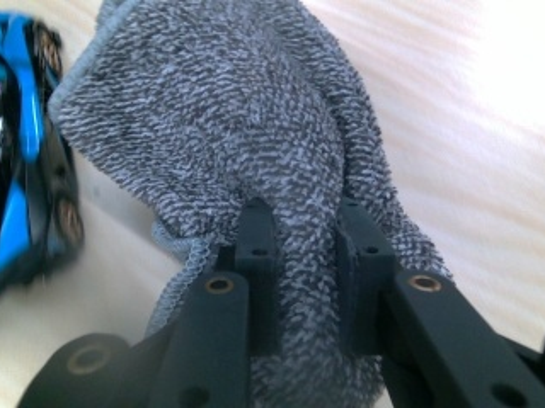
Operator: If I'm looking through this camera, how far away is the spot at (21, 311) (cm)? A rough figure will do. Format: JSON
Robot: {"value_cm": 15}
Operator: Give me the range from the camera to the spot at (234, 303). Answer in cm. A rough figure will do. Format: JSON
Robot: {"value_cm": 6}
Operator: From this vantage point, how far off is the spot at (82, 85) (cm)? A rough figure will do. Format: JSON
Robot: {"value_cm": 9}
Operator: How far is it from the spot at (205, 208) over to the spot at (82, 85) (cm)? A rough figure will do. Format: JSON
Robot: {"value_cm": 4}
Operator: Find the distance between the spot at (467, 17) and the camera. Answer in cm. A rough figure will do. Format: JSON
Robot: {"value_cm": 20}
Operator: What is the distance between the camera and the spot at (205, 208) (cm)? A rough figure will do. Format: JSON
Robot: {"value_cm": 9}
Operator: Tell me if the spot at (40, 53) is nearer to the camera than 9 centimetres. Format: JSON
Robot: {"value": false}
